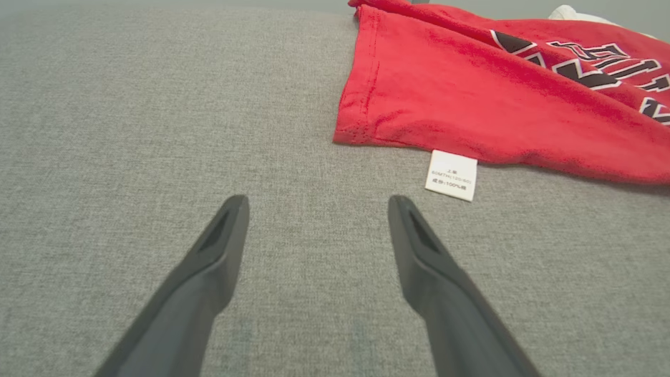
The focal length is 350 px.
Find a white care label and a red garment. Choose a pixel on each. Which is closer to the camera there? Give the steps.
White care label: pixel (452, 168), depth ≈ 20.1 cm
Red garment: pixel (573, 97), depth ≈ 24.9 cm
Compare the depths: 20.1 < 24.9
Closer: white care label
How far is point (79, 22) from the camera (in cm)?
33.6
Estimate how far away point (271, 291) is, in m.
0.152
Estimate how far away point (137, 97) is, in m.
0.238
